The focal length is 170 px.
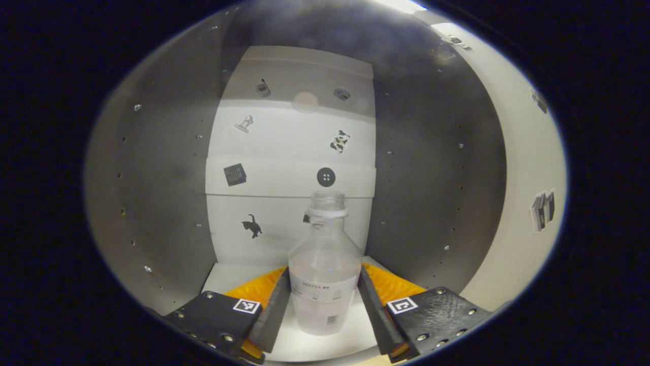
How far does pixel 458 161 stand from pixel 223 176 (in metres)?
0.384

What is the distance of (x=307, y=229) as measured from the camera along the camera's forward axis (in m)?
0.320

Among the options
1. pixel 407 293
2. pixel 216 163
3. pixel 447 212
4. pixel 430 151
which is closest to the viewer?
pixel 407 293

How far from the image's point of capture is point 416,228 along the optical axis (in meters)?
0.237

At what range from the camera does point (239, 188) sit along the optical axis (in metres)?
0.271

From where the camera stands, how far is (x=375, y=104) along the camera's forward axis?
0.355m

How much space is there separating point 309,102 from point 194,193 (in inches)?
11.74

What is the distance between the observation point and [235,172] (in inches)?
10.51

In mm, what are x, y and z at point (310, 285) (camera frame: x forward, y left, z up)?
(96, 10, -82)

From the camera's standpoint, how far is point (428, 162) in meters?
0.220

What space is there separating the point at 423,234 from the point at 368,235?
167 mm

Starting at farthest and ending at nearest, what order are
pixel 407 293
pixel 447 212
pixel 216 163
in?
pixel 216 163 > pixel 447 212 > pixel 407 293

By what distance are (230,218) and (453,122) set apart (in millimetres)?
423

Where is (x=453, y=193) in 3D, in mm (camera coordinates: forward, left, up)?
(174, -181, -13)

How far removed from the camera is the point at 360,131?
1.137 feet

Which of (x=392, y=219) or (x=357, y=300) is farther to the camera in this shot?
(x=392, y=219)

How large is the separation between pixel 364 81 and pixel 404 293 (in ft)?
1.609

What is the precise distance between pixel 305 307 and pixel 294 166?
26.0 cm

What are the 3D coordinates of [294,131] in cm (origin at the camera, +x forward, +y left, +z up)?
(29.9, 5.8, 12.0)

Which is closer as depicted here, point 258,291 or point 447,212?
point 258,291

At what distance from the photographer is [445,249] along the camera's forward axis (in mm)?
171

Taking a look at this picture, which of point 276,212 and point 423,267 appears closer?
point 423,267

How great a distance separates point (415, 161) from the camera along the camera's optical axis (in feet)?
0.817
